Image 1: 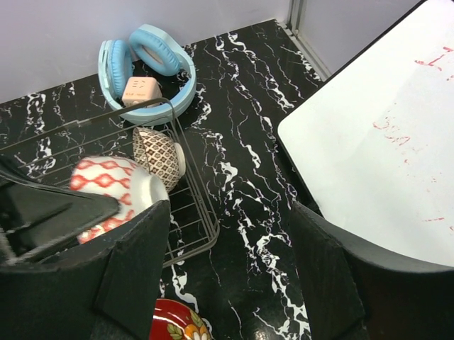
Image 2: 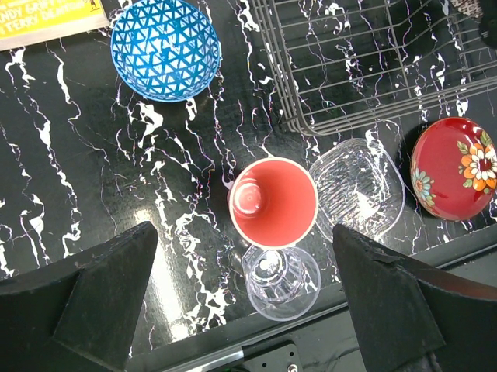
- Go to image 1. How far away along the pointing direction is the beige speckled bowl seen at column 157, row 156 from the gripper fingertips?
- 7.1 inches
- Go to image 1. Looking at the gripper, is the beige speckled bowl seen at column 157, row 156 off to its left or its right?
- Left
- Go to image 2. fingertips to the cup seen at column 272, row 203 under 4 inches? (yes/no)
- No
